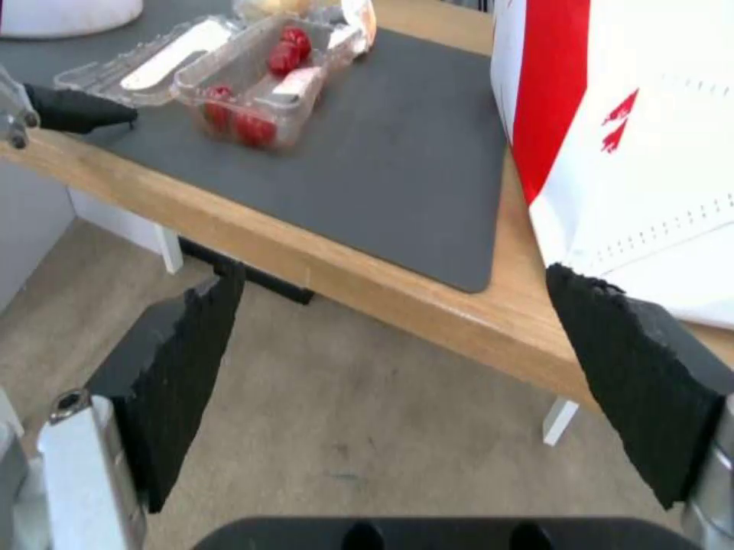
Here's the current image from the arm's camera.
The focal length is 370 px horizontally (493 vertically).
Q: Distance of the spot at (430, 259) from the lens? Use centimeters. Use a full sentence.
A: Measured from the camera, the spot at (430, 259) is 24 cm away.
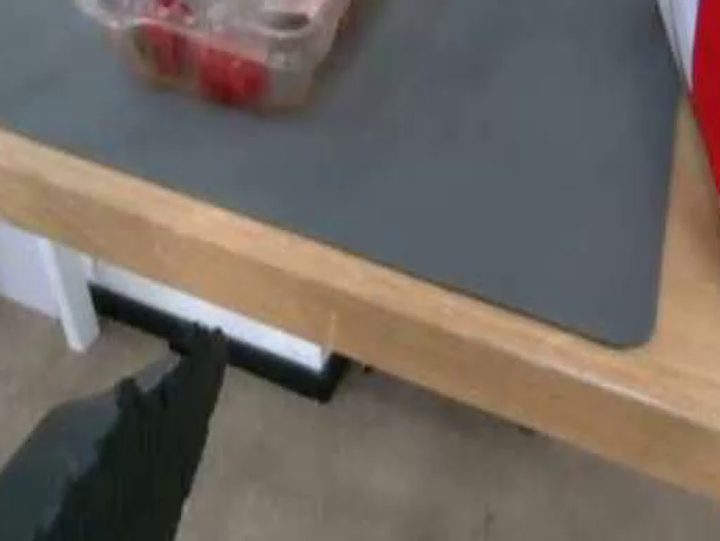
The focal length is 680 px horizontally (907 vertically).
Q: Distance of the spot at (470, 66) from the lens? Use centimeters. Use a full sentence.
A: Measured from the camera, the spot at (470, 66) is 36 cm away.
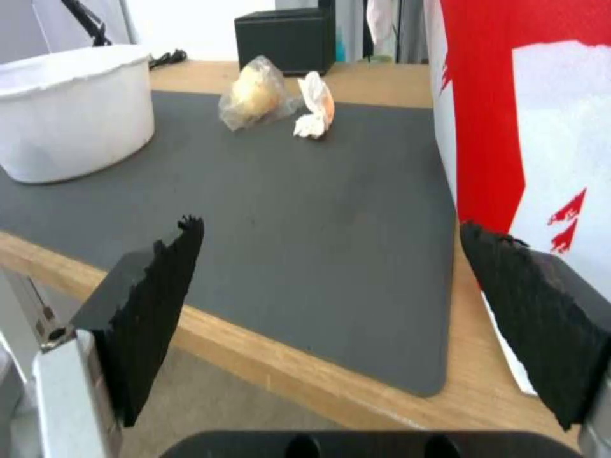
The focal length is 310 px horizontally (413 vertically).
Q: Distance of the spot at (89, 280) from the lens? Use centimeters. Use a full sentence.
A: Measured from the camera, the spot at (89, 280) is 27 cm away.
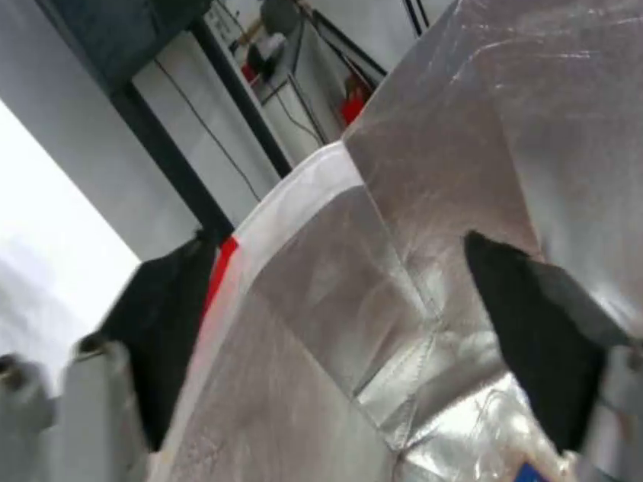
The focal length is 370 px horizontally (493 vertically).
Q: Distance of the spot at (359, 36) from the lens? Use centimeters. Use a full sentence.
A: Measured from the camera, the spot at (359, 36) is 273 cm away.
